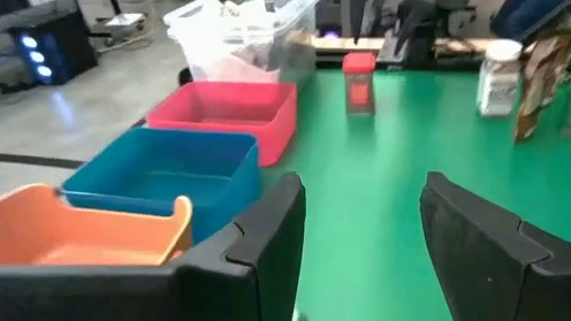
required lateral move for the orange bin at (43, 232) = Left
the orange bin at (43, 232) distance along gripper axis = 22 cm
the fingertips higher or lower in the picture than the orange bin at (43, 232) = Higher
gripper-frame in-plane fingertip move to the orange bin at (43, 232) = Left 30 cm / down 18 cm
